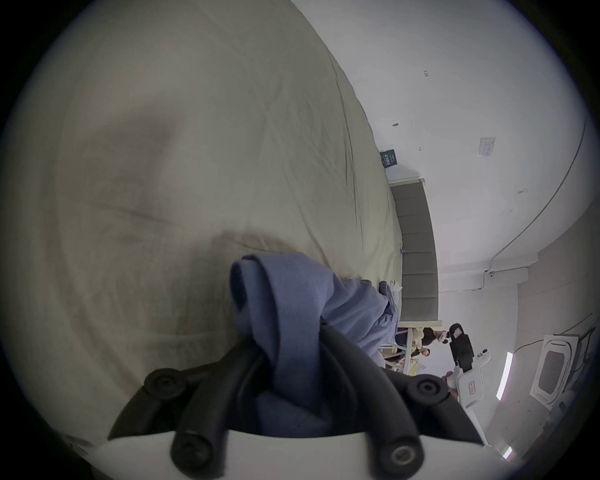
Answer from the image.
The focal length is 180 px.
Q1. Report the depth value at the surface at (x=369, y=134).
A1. 677mm or so.

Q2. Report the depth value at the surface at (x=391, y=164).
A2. 1255mm or so.

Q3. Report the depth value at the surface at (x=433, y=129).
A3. 834mm or so.

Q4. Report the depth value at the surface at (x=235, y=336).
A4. 82mm or so.

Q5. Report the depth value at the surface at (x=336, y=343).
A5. 72mm or so.

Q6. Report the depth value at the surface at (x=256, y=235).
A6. 103mm or so.

